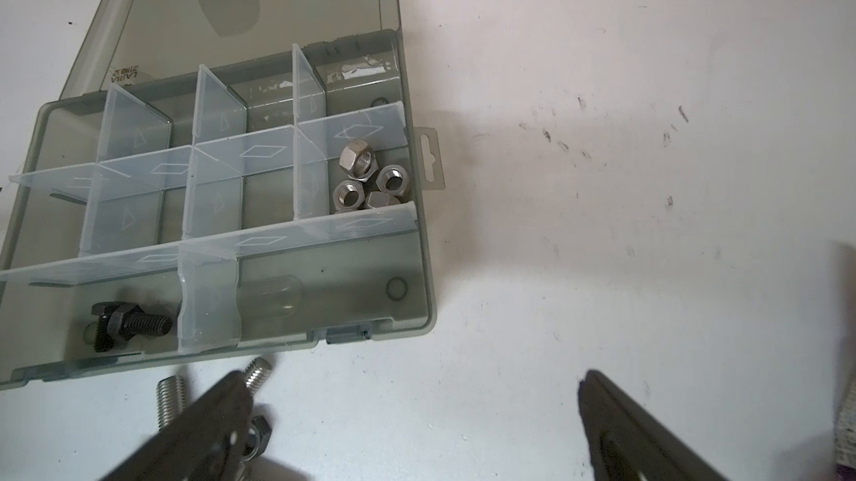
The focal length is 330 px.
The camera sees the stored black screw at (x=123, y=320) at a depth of 242 mm.
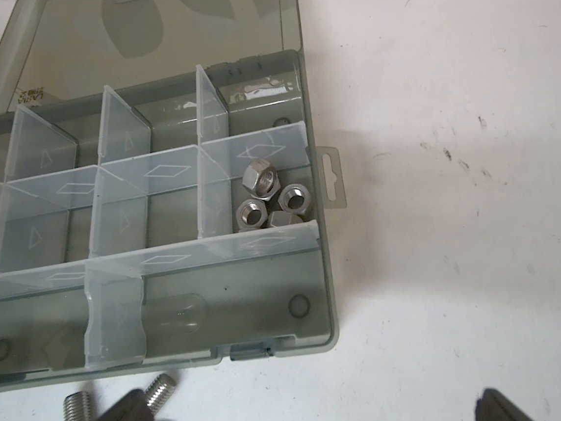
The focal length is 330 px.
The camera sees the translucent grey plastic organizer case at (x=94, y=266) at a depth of 209 mm.
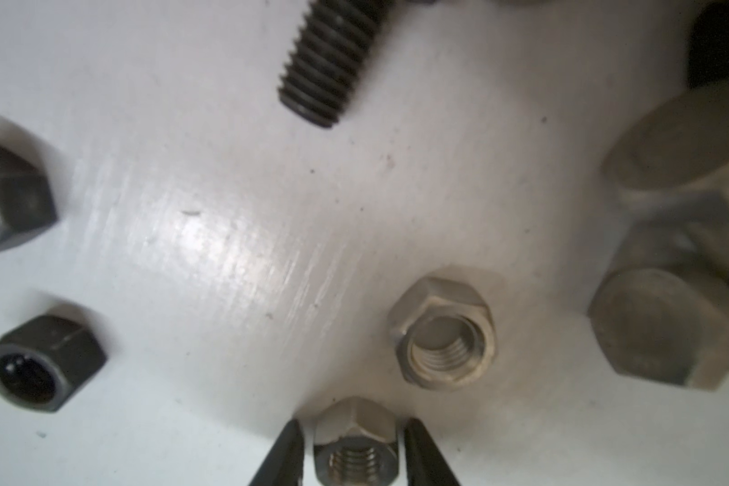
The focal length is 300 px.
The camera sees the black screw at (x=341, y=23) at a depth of 52 mm.
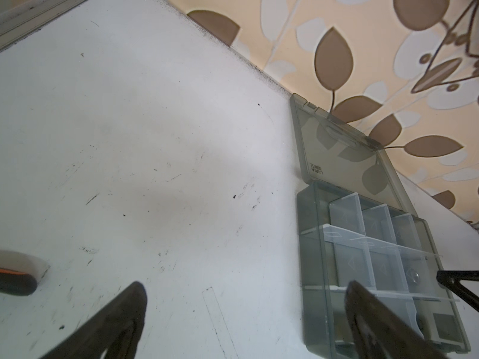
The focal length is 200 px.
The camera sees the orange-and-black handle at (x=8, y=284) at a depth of 139 mm.
